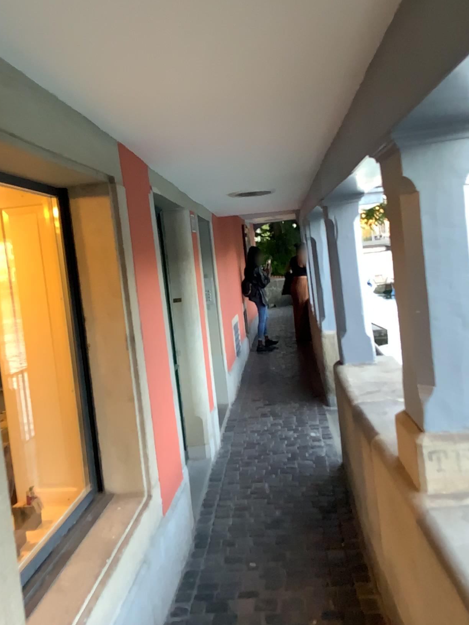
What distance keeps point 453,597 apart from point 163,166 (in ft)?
8.66

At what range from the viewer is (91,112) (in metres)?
2.16

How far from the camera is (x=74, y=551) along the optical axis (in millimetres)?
2153

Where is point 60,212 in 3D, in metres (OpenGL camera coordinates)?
(-0.75, 0.43, -2.58)

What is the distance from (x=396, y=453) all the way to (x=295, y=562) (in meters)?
1.13

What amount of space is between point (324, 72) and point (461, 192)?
0.59 meters

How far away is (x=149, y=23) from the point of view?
146cm

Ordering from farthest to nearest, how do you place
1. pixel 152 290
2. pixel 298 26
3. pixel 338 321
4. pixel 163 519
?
pixel 338 321 → pixel 152 290 → pixel 163 519 → pixel 298 26

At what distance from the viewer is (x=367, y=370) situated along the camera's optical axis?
372cm

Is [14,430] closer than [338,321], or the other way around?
[14,430]

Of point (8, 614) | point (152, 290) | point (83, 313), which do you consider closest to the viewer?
point (8, 614)

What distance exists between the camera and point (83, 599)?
73.3 inches

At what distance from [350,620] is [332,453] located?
6.90 feet

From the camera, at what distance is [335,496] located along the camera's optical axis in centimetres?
379

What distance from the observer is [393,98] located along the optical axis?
1661 millimetres

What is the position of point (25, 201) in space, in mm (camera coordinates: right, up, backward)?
(-929, 494, -2669)

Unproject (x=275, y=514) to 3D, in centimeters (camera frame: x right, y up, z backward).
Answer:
(24, -118, -360)

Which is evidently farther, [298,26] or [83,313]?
[83,313]

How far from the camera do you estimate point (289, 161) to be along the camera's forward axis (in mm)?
3546

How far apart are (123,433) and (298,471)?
1.92m

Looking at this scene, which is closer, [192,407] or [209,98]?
[209,98]

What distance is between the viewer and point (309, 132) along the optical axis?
286 centimetres

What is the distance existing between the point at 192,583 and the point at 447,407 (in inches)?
63.5
